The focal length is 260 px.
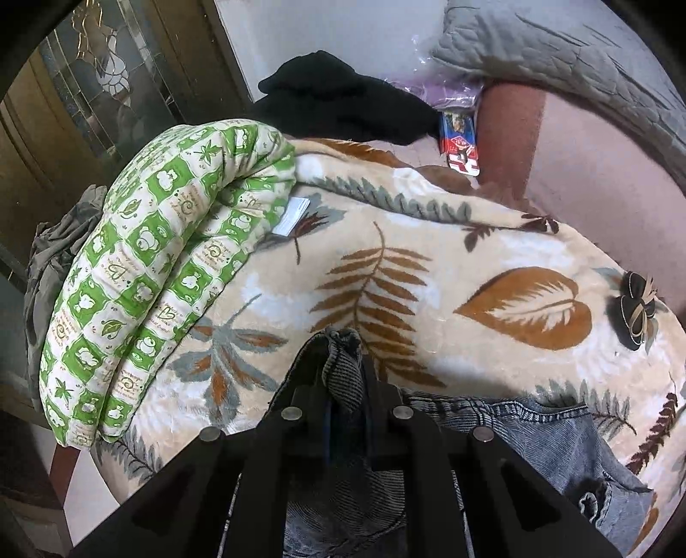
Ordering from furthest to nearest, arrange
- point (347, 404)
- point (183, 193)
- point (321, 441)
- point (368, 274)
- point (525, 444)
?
point (368, 274) > point (183, 193) > point (525, 444) > point (347, 404) > point (321, 441)

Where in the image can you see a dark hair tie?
(639,309)

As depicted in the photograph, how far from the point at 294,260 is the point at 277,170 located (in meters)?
0.113

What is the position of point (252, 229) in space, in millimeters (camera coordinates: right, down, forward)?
(-104, -76, 287)

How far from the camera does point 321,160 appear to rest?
12.53 inches

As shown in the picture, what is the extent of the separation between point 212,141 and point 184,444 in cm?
30.1

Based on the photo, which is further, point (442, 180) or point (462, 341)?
point (442, 180)

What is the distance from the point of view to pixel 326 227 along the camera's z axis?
30.4 cm

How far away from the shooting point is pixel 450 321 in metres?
0.232

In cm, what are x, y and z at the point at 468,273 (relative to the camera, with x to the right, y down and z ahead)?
(13.3, -2.2, 25.3)

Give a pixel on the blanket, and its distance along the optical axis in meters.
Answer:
(472,258), 0.262 meters

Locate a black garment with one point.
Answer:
[343,99]

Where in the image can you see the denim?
(549, 438)

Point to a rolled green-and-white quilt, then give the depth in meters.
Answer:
(159, 266), 0.208 meters

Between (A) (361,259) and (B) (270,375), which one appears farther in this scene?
(A) (361,259)

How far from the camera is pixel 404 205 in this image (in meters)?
0.295

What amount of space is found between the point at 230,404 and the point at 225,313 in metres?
0.102

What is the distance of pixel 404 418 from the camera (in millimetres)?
74

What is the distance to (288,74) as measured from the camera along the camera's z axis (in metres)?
0.411

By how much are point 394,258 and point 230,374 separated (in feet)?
0.672

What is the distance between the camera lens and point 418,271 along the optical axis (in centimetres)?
26.3

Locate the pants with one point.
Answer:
[343,374]

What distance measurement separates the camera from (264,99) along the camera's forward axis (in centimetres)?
42.5
